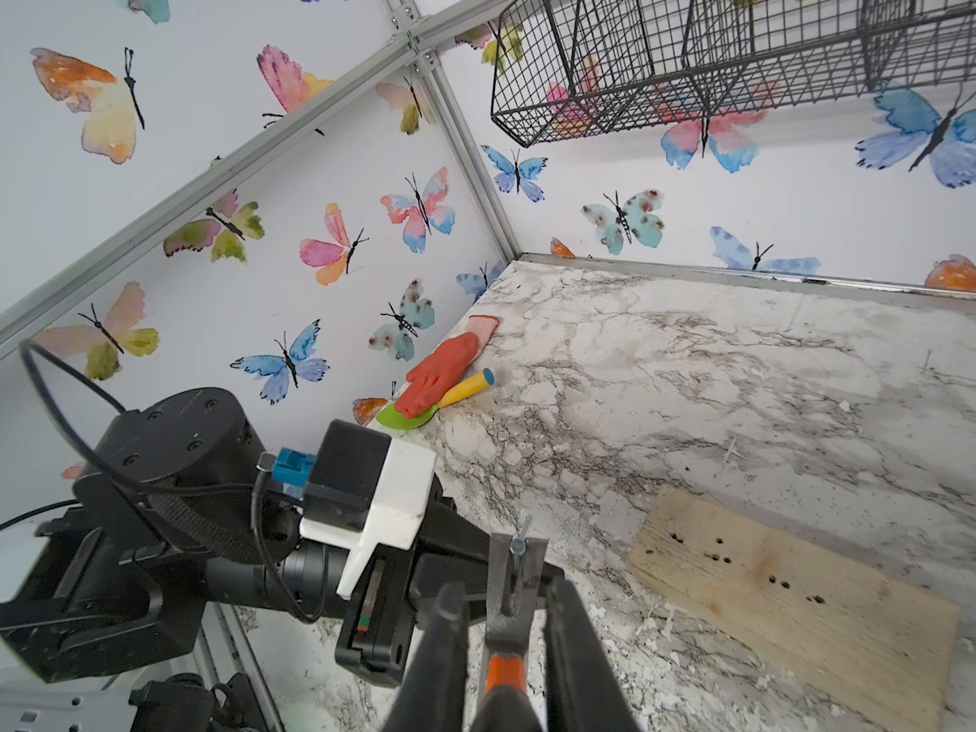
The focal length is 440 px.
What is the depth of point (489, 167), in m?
0.83
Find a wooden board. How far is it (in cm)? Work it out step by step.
Pixel: (855, 629)
Opposite edges: (775, 663), (830, 552)
Span in the image = √((830 − 775)² + (663 − 552)²) = 124 px
Physical span ≈ 8.6 cm
Depth = focal length × physical span / span in the image = 440 × 8.6 / 124 = 30.5 cm
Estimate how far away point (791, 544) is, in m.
0.35
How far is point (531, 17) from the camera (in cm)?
56.7
